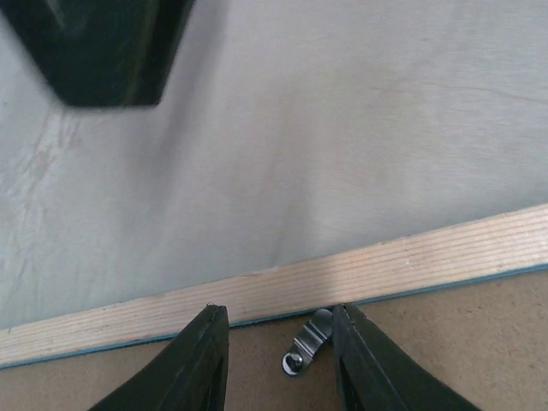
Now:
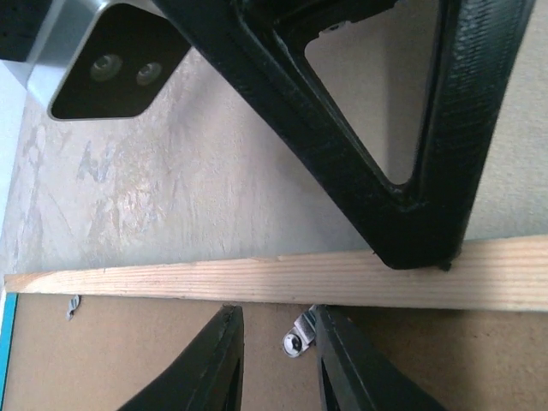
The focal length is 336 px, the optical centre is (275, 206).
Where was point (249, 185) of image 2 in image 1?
[100, 273]
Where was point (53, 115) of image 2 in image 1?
moved
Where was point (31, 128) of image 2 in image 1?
out of view
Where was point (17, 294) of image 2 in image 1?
out of view
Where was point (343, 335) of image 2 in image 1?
on the gripper
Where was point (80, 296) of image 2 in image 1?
out of view
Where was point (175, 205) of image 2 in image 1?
[22, 286]
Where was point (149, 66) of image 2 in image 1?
moved
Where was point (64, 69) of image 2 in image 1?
out of view
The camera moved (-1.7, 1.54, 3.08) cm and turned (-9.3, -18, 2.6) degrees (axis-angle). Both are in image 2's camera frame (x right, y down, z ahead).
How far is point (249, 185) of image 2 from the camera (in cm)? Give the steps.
Match in image 1: (100, 273)
Lens distortion: small
Without the rotation = (100, 273) rotated by (9.3, 18, -2.6) degrees = (222, 218)
Shift in y = 218 - 185 = 33 px
Pixels from centre = 218 - 206 = 12 px
Depth = (focal length * move down - pixels from centre * move ahead) / shift = (336 * 1.54 - 12 * 3.08) / 33 = (517.44 - 36.96) / 33 = 480.48 / 33 = 14.6 cm
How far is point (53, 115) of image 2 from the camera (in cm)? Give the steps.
Match in image 1: it moved, so can't triangulate
Estimated depth ≈ 9.3 cm
